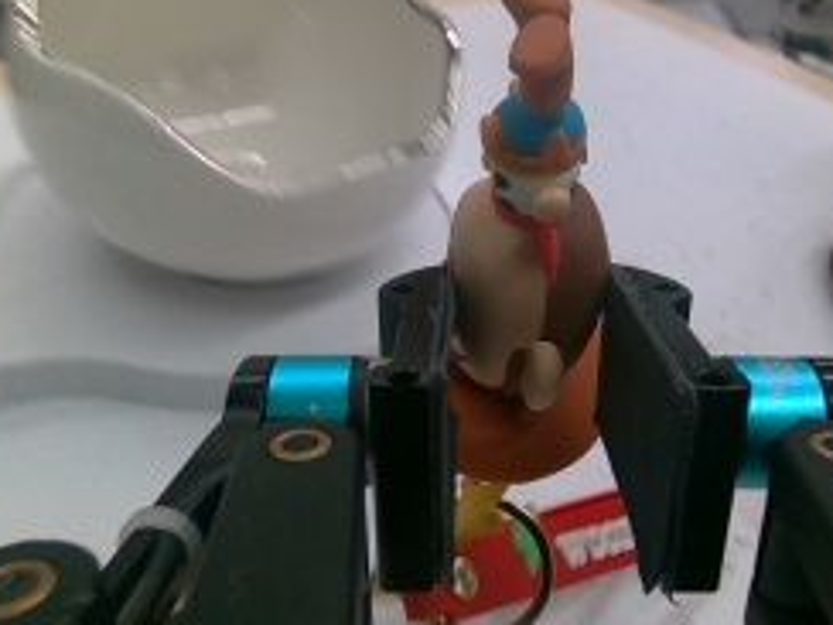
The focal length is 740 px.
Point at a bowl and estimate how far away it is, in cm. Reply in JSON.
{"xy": [233, 56], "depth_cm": 28.3}
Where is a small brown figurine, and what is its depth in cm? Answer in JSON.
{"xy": [527, 261], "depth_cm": 11.1}
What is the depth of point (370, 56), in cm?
27.2
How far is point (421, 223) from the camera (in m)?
0.297
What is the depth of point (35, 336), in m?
0.219
